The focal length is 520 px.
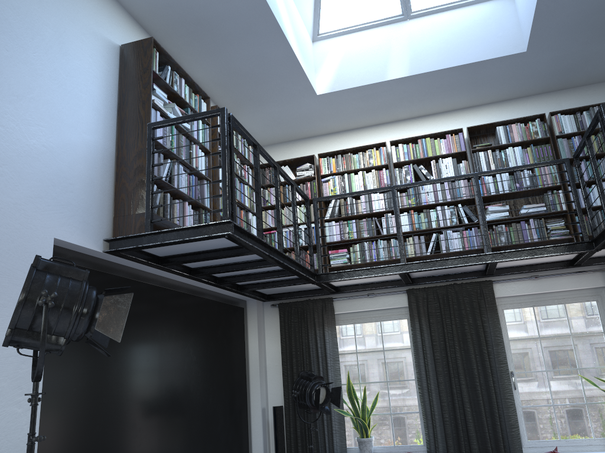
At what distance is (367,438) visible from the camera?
18.6ft

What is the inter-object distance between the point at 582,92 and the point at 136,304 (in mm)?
5422

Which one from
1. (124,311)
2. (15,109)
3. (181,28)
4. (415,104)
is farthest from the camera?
(415,104)

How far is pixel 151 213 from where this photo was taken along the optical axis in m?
3.60

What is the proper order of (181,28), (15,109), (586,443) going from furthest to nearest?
(586,443), (181,28), (15,109)

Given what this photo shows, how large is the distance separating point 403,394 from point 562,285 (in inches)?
82.9

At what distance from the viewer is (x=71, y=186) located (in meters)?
3.38

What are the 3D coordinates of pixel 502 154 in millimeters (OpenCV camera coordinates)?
(2261, -581, 5919)

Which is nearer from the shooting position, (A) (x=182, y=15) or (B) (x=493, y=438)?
(A) (x=182, y=15)

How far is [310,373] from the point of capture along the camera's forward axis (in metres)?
5.43

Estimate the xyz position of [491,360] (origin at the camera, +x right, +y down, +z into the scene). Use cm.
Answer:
(201, 165, 554)

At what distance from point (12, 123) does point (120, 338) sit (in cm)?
158

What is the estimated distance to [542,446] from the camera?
536 centimetres

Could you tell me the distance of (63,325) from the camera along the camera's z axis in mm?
2099

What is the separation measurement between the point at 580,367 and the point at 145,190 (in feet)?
15.6

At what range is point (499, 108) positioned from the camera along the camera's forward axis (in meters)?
6.35

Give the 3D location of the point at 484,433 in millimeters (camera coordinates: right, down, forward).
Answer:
(1846, 2318, 5320)

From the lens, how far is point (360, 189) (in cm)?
628

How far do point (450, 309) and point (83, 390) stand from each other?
3.86 metres

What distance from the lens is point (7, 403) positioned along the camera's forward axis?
266 centimetres

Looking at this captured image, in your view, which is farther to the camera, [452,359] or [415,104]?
[415,104]

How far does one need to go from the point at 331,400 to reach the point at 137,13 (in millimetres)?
4064

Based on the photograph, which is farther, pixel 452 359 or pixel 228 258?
pixel 452 359
